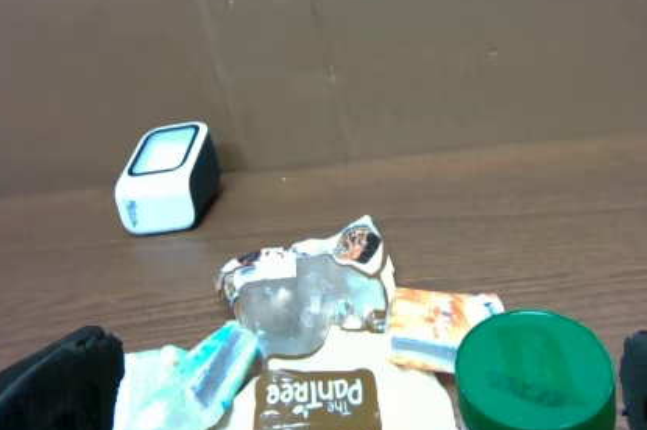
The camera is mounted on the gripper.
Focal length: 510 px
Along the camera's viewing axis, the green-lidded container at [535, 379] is 20.7 cm out.
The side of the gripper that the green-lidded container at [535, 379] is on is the right.
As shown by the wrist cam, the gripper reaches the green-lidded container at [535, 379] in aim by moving down.
